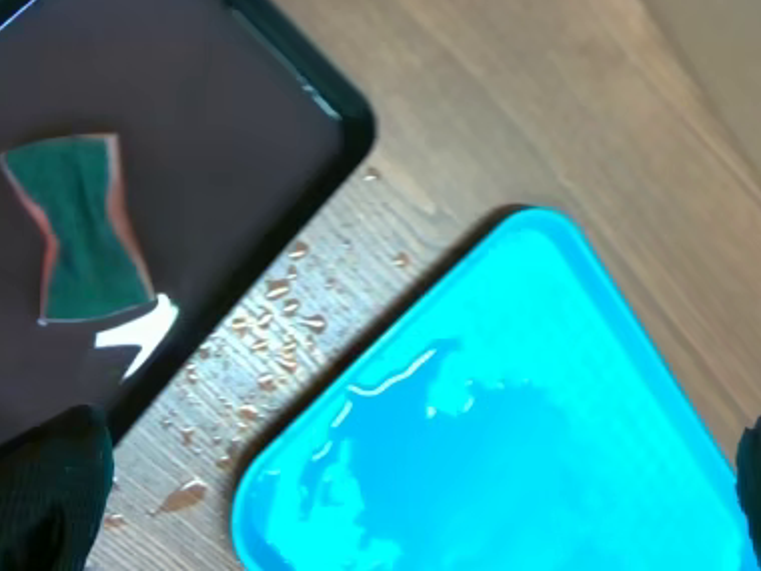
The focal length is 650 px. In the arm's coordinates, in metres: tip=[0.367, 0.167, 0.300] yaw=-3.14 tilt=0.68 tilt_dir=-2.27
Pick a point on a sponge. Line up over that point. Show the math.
Sponge: pixel (61, 169)
Where the gripper would land: (173, 292)
Gap right in the image ≈ -0.057 m
Gap up in the image ≈ 0.063 m
Image right, in the arm's axes = (cos(yaw), sin(yaw)) = (cos(-3.14), sin(-3.14)) = (-1.000, -0.002)
Image up, in the arm's axes = (-sin(yaw), cos(yaw)) = (0.002, -1.000)
Move = gap right × image right + gap up × image up = -0.057 × (-1.000, -0.002) + 0.063 × (0.002, -1.000) = (0.057, -0.063) m
Target = tip + move = (0.367, 0.167) + (0.057, -0.063) = (0.424, 0.104) m
Length of the move = √(0.057² + (-0.063)²) = 0.085 m
Lined up to begin with (within 0.02 m)? 0.085 ≥ 0.02, so no
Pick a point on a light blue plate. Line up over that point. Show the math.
Light blue plate: pixel (501, 447)
Where the gripper would land: (173, 292)
Gap right in the image ≈ 0.221 m
Gap up in the image ≈ -0.115 m
Image right, in the arm's axes = (cos(yaw), sin(yaw)) = (cos(-3.14), sin(-3.14)) = (-1.000, -0.002)
Image up, in the arm's axes = (-sin(yaw), cos(yaw)) = (0.002, -1.000)
Move = gap right × image right + gap up × image up = 0.221 × (-1.000, -0.002) + (-0.115) × (0.002, -1.000) = (-0.221, 0.115) m
Target = tip + move = (0.367, 0.167) + (-0.221, 0.115) = (0.146, 0.282) m
Length of the move = √((-0.221)² + 0.115²) = 0.249 m
Lined up to begin with (within 0.02 m)? 0.249 ≥ 0.02, so no
